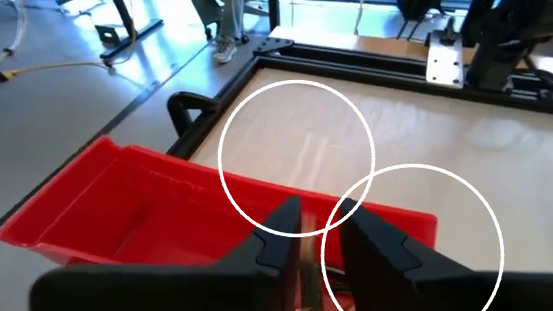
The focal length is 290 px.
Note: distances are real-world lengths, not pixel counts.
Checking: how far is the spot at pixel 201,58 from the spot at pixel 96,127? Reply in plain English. From the spot at pixel 201,58 to the spot at pixel 96,127 it is 0.93 metres.
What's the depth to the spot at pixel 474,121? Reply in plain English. In camera coordinates, the spot at pixel 474,121 has a depth of 0.39 metres.
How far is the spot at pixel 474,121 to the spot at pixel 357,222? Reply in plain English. The segment joining the spot at pixel 474,121 and the spot at pixel 357,222 has a length of 0.40 metres.
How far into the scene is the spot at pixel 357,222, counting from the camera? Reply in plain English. The estimated depth of the spot at pixel 357,222 from the camera is 0.08 metres.
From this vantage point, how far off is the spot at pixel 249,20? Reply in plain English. The spot at pixel 249,20 lies at roughly 2.62 metres from the camera.
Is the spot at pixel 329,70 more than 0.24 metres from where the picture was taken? Yes
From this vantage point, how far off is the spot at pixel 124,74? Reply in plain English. The distance between the camera and the spot at pixel 124,74 comes out to 2.23 metres.
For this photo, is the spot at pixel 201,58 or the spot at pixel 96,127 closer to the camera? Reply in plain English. Depth-wise, of the spot at pixel 201,58 and the spot at pixel 96,127, the nearer is the spot at pixel 96,127.
